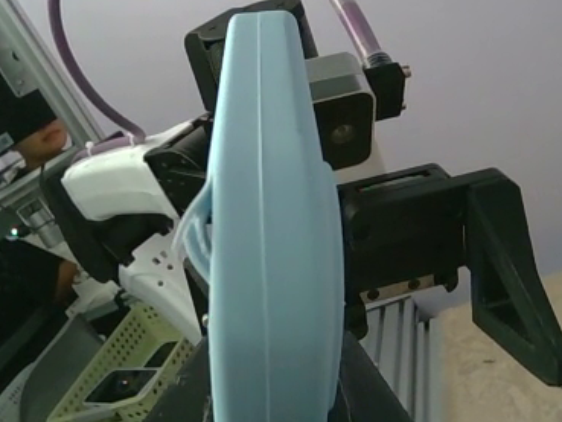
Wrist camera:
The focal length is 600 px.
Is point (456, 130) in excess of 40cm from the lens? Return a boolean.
True
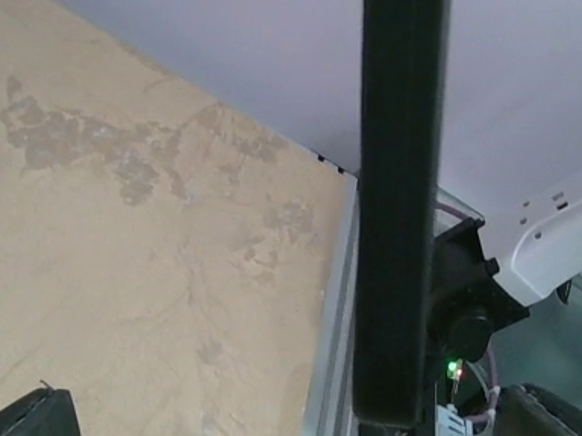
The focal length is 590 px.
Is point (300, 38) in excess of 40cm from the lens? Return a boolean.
True
